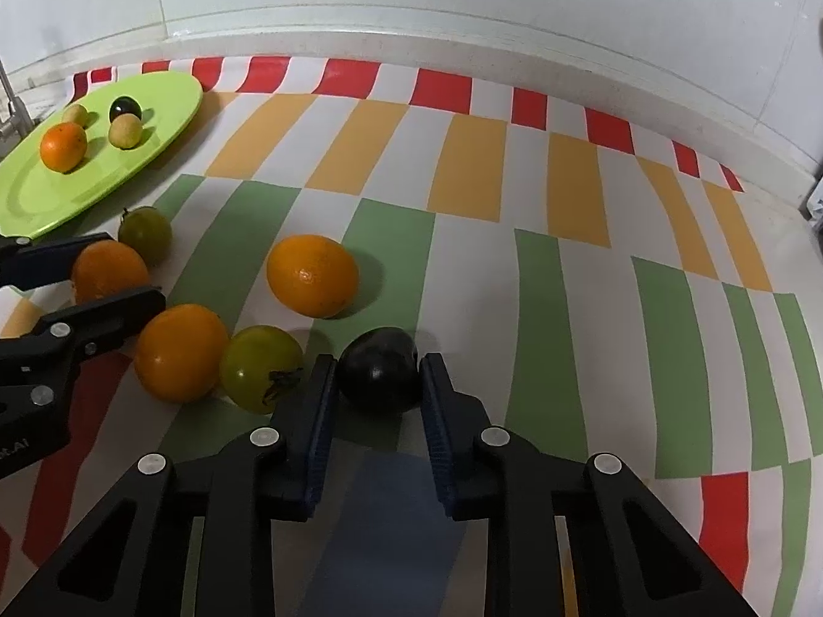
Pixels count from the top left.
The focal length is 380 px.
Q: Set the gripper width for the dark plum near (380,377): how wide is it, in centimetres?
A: 2.4
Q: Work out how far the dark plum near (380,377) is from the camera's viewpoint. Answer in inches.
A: 4.2
